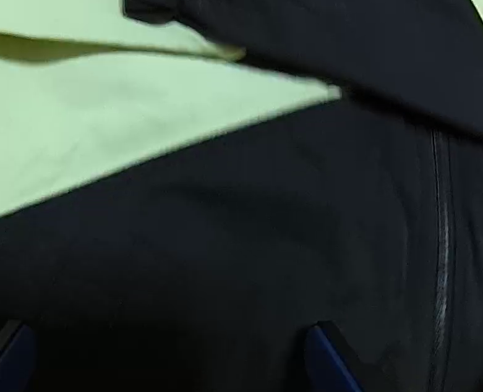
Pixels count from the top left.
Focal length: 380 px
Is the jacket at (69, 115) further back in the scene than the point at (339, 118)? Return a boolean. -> False
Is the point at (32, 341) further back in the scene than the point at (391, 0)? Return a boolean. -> False
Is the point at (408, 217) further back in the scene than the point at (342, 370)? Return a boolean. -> True
